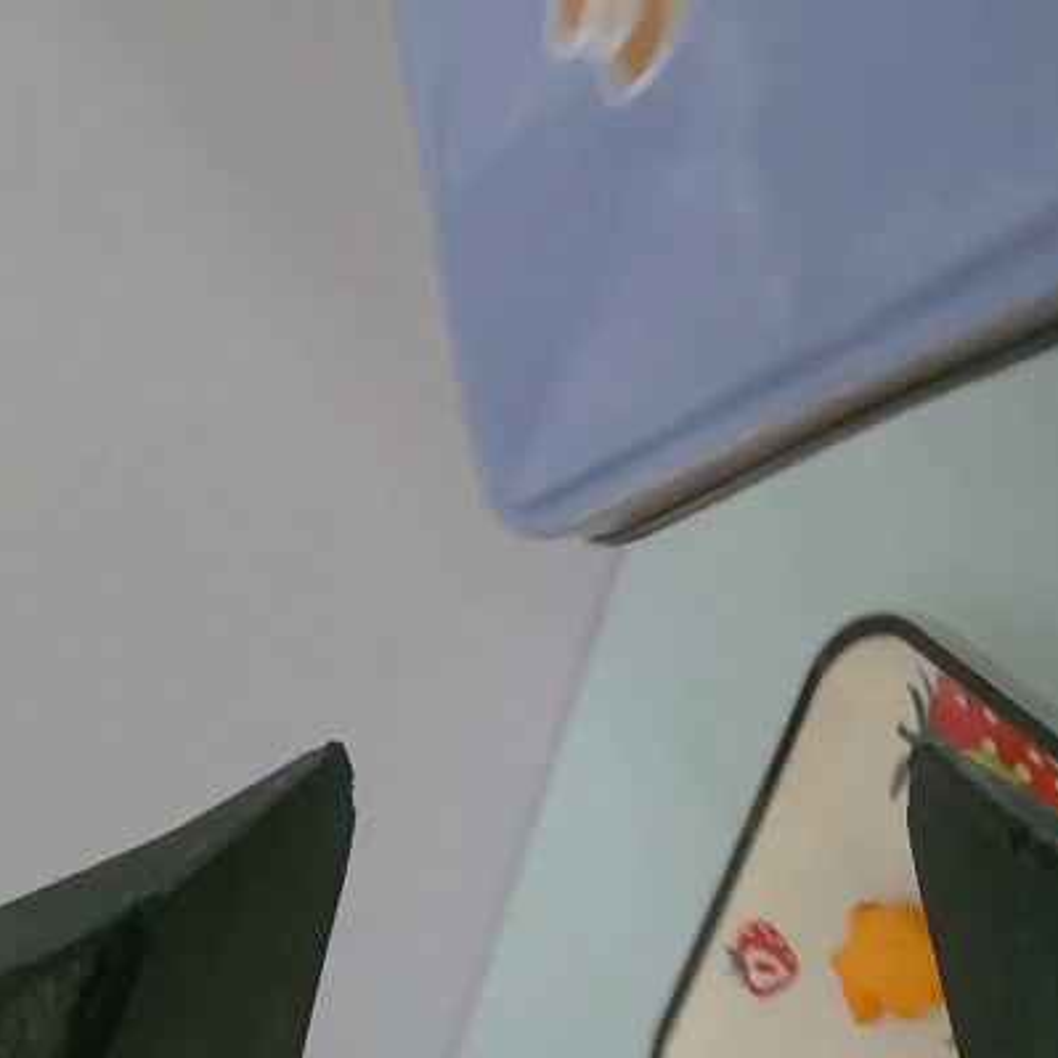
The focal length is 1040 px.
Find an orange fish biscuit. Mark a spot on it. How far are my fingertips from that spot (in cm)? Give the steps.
Where the fingertips would meet: pixel (627, 767), depth ~ 14.9 cm
Orange fish biscuit: pixel (886, 961), depth ~ 33.7 cm
Forward = object depth - fingertip depth = 33.7 - 14.9 = 18.8 cm
Right of the fingertips ~ 8.2 cm
Down from the fingertips ~ 8.5 cm
Straight-line distance = sqrt(forward**2 + right**2 + down**2) = sqrt(18.8**2 + 8.2**2 + 8.5**2) = 22.2 cm
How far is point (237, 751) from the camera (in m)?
0.59
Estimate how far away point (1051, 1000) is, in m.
0.10
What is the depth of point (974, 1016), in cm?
12.0
